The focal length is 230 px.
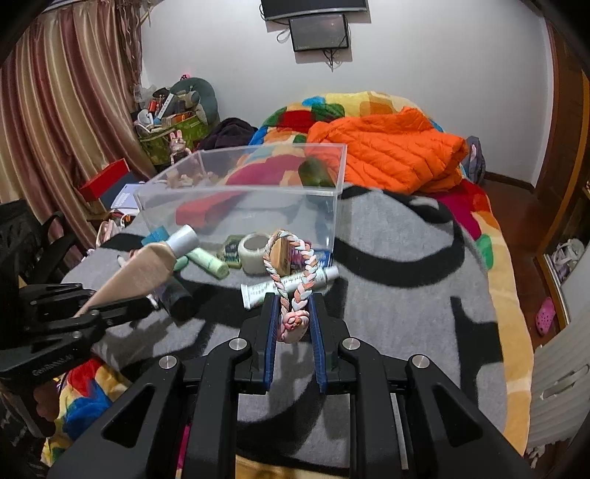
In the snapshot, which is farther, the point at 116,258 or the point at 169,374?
the point at 116,258

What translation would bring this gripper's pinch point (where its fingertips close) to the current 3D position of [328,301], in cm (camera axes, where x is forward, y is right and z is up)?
(5.5, 3.1, -1.1)

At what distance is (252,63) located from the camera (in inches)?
53.74

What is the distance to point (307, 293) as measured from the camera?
134 millimetres

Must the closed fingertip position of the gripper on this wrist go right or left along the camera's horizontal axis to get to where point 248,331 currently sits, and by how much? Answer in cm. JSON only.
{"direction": "left", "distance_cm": 1.8}

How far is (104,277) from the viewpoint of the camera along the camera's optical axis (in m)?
0.23

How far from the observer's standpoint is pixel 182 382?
6.2 cm

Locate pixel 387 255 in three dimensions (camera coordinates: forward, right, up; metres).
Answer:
(0.220, 0.101, -0.011)

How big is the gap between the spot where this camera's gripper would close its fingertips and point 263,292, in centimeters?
6.0

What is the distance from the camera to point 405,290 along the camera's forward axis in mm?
183

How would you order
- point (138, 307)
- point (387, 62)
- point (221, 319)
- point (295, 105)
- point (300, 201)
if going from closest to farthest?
point (138, 307), point (221, 319), point (300, 201), point (295, 105), point (387, 62)

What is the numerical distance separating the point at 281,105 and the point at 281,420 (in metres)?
1.93

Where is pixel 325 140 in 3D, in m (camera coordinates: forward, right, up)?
(0.603, 0.104, 0.300)

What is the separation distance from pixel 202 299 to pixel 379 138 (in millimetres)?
566

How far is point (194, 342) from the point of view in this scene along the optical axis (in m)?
0.16

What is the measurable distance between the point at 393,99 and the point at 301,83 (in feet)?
3.26

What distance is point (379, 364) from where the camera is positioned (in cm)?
6.6

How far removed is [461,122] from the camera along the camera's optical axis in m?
1.22

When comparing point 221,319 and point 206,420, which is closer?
point 206,420

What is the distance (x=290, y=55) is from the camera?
1.27 meters

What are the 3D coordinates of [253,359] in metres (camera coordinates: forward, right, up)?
(0.074, -0.013, -0.041)

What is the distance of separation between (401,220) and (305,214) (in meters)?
0.13

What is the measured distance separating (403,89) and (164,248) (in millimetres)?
1834

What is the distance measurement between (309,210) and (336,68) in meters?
1.69

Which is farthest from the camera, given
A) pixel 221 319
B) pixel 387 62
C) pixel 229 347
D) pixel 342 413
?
pixel 387 62

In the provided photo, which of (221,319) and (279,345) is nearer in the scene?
(279,345)

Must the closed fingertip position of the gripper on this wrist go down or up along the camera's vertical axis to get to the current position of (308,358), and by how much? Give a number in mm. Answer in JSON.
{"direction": "down", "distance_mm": 43}
